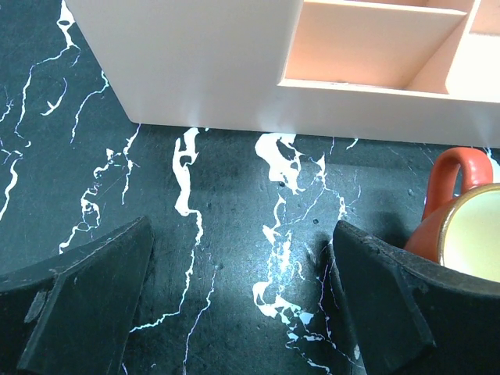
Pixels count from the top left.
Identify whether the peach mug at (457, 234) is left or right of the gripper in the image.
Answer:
right
